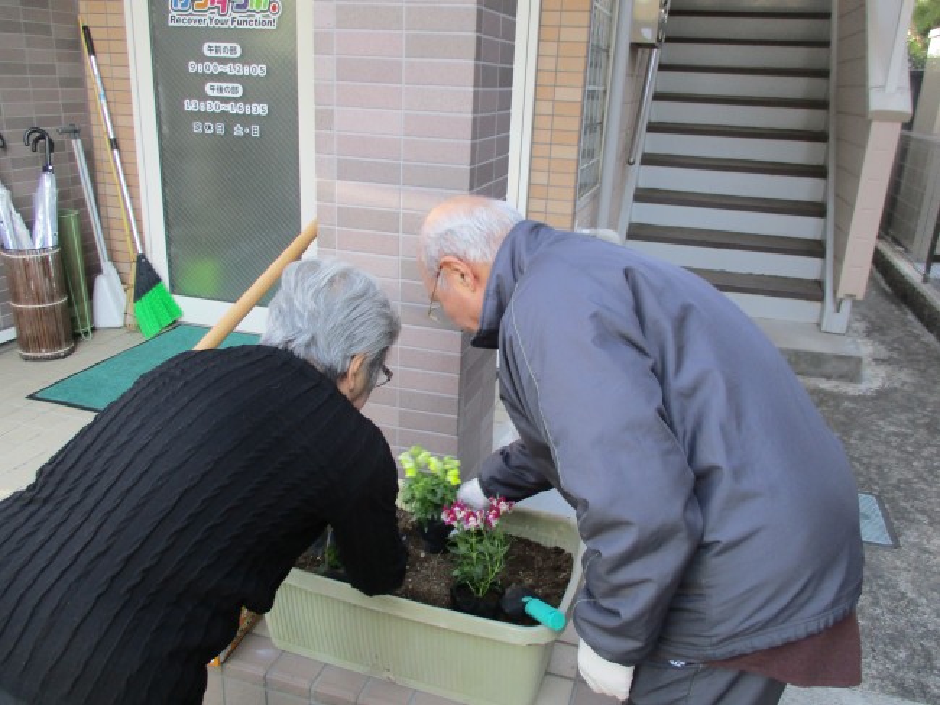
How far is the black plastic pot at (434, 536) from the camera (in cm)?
208.2
